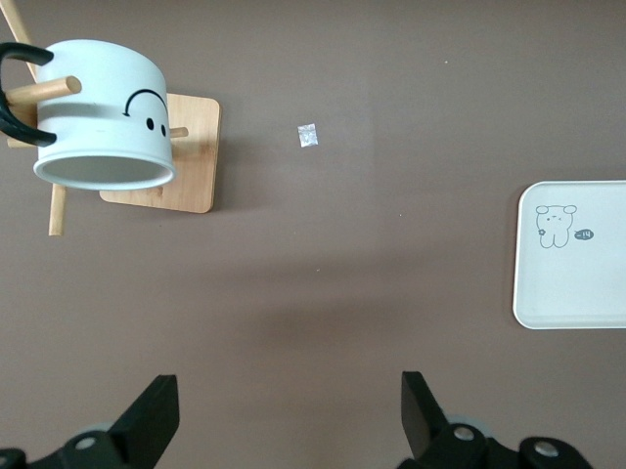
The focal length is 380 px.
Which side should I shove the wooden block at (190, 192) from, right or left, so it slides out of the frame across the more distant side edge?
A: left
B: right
A
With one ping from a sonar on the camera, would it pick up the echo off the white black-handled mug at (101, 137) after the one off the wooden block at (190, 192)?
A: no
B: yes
A
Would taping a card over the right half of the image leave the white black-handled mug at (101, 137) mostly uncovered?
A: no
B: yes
B
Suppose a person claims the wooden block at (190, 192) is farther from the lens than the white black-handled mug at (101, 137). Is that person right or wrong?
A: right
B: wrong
A
